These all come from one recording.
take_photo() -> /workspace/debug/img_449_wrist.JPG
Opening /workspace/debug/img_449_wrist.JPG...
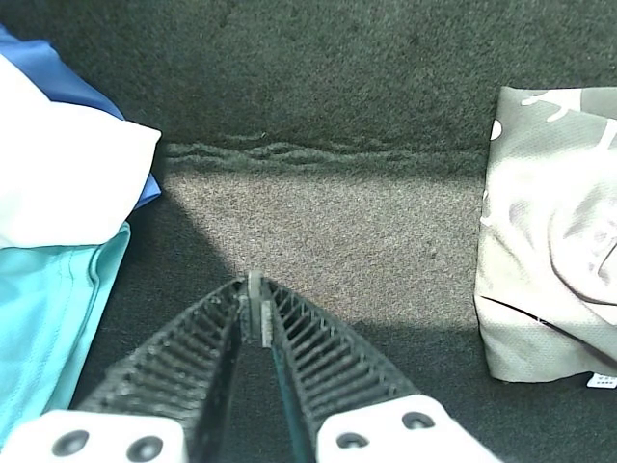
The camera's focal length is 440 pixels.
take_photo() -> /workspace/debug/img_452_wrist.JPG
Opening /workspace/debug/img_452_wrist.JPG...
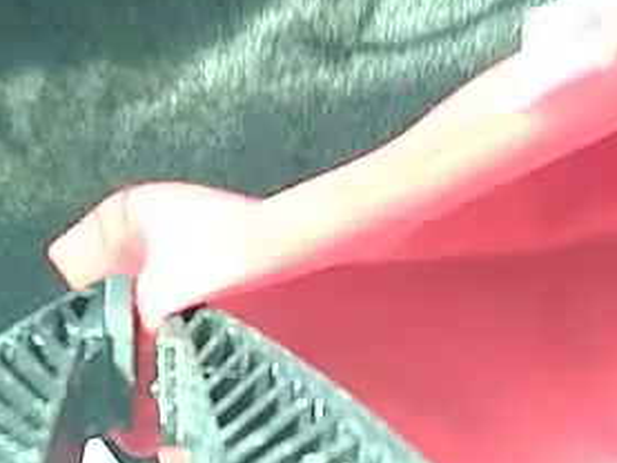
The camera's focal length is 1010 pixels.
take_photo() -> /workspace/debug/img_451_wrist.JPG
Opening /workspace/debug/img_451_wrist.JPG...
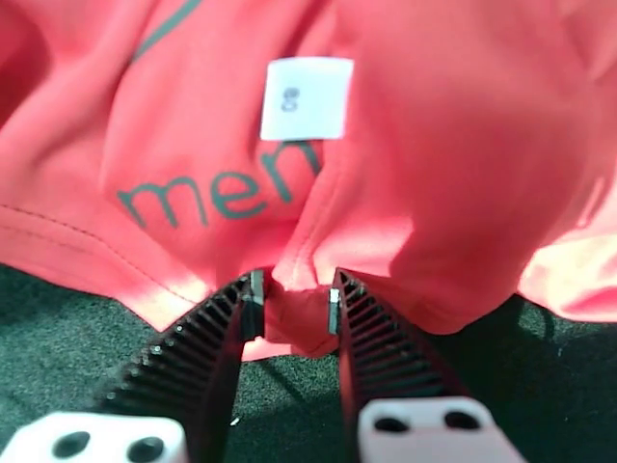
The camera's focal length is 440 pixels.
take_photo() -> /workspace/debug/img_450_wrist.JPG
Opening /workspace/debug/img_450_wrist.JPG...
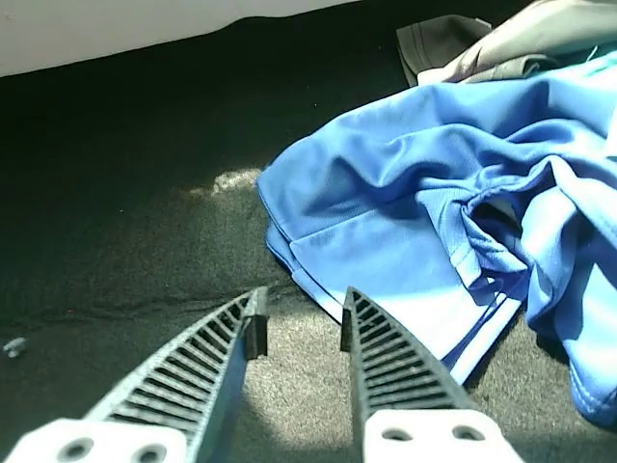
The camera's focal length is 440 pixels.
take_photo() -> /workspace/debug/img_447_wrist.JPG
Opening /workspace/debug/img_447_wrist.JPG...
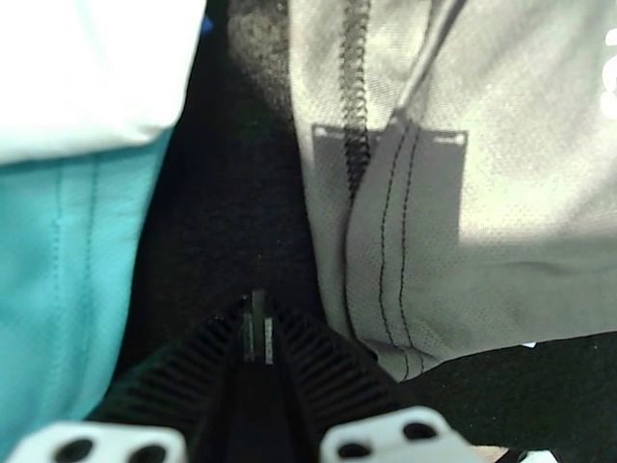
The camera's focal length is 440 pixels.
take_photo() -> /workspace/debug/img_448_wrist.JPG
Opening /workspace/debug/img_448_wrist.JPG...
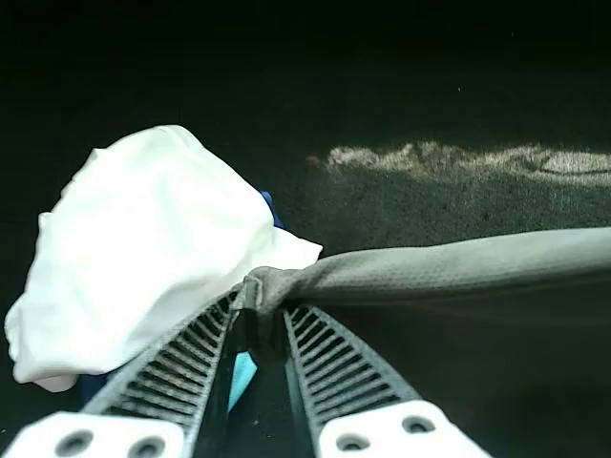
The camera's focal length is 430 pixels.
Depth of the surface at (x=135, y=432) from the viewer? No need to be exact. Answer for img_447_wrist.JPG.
7 centimeters.
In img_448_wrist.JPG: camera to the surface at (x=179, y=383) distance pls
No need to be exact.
9 centimeters.
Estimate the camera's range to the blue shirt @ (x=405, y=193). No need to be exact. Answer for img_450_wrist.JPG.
28 centimeters.
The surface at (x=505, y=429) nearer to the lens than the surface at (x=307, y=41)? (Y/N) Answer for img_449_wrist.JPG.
N.
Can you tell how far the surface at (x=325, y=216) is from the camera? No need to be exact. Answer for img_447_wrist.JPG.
12 centimeters.
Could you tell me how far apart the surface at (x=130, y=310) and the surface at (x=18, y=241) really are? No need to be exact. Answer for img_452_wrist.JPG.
12 centimeters.
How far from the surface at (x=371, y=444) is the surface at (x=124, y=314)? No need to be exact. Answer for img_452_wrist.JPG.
4 centimeters.
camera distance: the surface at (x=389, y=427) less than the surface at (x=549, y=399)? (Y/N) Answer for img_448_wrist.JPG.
Y.
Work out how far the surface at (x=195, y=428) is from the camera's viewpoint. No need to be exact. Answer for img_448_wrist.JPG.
8 centimeters.
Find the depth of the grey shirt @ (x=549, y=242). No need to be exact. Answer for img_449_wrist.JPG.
23 centimeters.
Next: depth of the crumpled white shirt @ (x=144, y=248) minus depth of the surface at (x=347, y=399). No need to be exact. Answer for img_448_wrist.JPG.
21 centimeters.
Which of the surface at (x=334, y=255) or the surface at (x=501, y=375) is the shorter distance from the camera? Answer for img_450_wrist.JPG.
The surface at (x=501, y=375).
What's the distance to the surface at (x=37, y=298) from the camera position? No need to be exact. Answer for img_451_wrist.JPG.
15 centimeters.
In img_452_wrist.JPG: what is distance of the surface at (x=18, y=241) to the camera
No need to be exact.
23 centimeters.
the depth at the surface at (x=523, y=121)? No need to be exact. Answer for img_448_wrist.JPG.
33 centimeters.
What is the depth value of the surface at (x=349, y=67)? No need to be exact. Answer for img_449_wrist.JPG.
22 centimeters.
